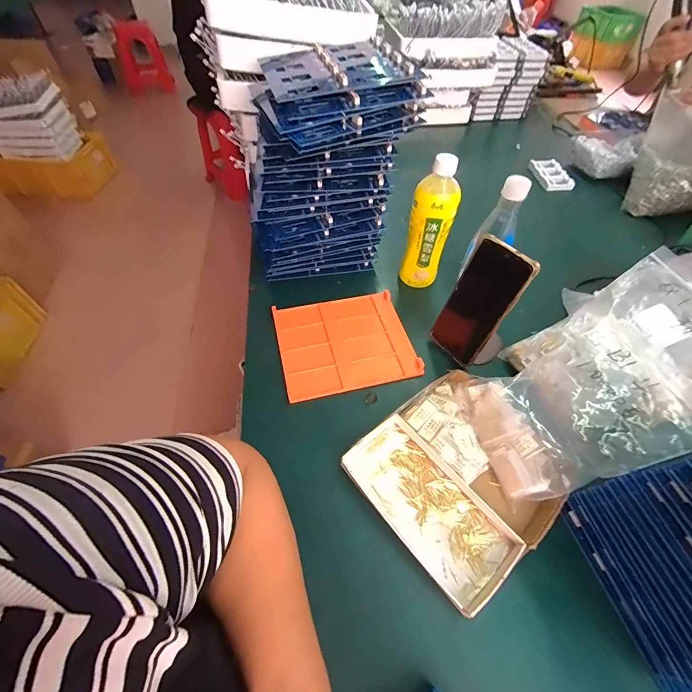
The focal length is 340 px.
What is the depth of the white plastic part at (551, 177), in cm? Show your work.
Endpoints: (532, 159), (561, 191)
True size: about 10.8 cm
Size in pixels = sqrt((561 - 532)^2 + (191 - 159)^2) = 43 px
Depth = focal length * true size / size in pixels = 340 * 10.8 / 43 = 85.4 cm
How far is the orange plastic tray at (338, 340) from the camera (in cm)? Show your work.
Endpoints: (284, 387), (423, 361)
True size: about 21.7 cm
Size in pixels = sqrt((423 - 284)^2 + (387 - 361)^2) = 141 px
Depth = focal length * true size / size in pixels = 340 * 21.7 / 141 = 52.3 cm
